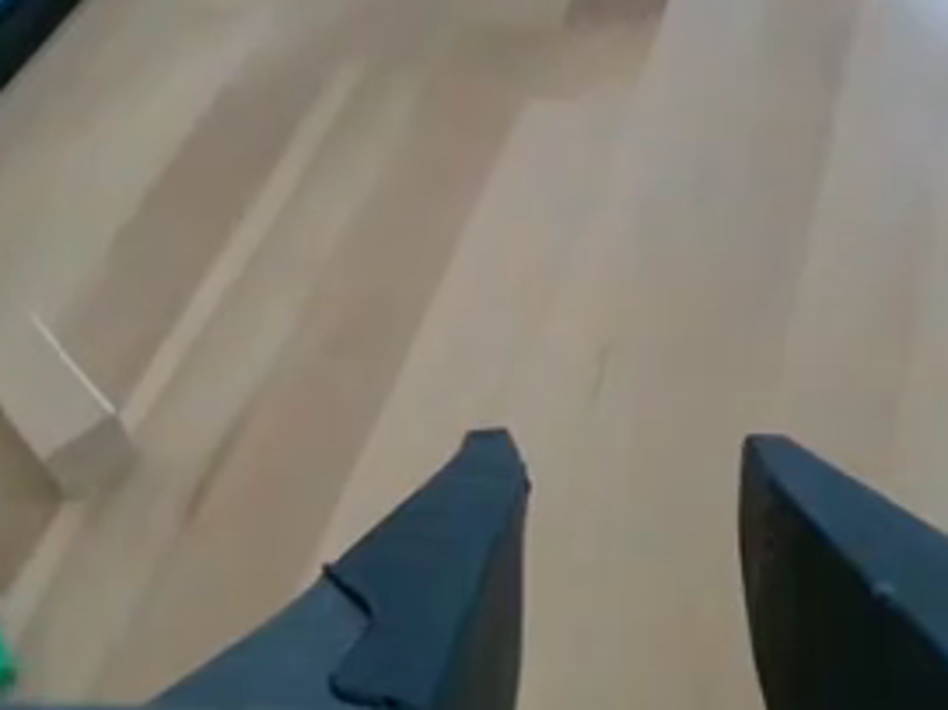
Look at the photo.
If you measured the pale block at 61,414 with a tape, what would you get along its longest side in centimeters? Round it. Just the number. -> 7
Could you tell me whether the pale block at 61,414 would fit into a gap 6 cm wide? True or false? -> true
Tell me the distance from the viewpoint to the pale block at 61,414. I need it in centimeters. Round it. Just the number. -> 39
